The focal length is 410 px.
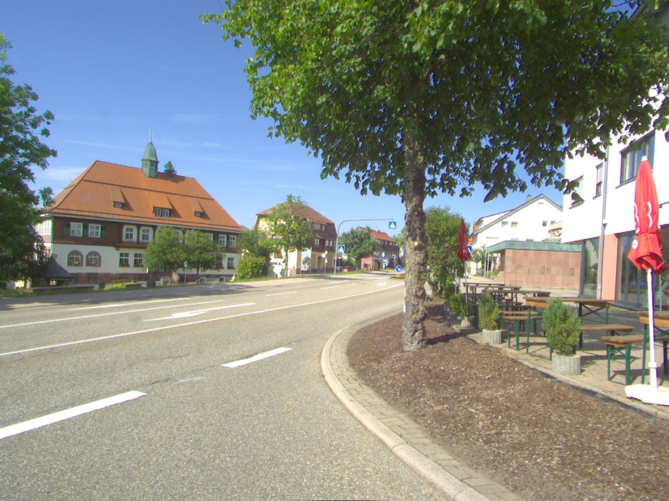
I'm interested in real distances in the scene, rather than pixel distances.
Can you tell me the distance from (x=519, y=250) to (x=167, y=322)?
28382 millimetres

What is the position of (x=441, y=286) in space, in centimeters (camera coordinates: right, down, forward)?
(427, 138, 1619)

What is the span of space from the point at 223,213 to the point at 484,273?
146 ft

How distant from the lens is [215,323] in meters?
10.2

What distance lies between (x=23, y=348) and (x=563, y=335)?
8.44 metres

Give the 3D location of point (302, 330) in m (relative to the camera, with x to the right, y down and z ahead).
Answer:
(-0.73, 1.79, 9.52)

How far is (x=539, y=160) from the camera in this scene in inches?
287

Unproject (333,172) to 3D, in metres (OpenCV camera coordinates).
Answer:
(-0.01, -1.59, 8.75)

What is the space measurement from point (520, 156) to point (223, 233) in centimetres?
6524

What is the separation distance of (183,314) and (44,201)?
9.57 meters

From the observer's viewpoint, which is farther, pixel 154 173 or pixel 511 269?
pixel 154 173

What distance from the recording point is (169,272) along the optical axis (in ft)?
178

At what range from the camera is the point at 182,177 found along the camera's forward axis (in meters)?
70.9

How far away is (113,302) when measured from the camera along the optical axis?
14299mm

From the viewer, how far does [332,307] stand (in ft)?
47.5

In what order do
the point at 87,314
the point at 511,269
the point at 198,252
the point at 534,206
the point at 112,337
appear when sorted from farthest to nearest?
1. the point at 534,206
2. the point at 198,252
3. the point at 511,269
4. the point at 87,314
5. the point at 112,337

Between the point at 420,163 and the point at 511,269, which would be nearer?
the point at 420,163

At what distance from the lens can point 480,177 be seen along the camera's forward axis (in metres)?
8.13

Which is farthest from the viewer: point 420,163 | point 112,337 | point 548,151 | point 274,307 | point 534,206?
point 534,206

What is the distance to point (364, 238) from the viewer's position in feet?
180

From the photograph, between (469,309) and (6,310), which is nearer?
(469,309)

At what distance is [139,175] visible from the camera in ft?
214

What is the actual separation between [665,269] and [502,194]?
3.62m
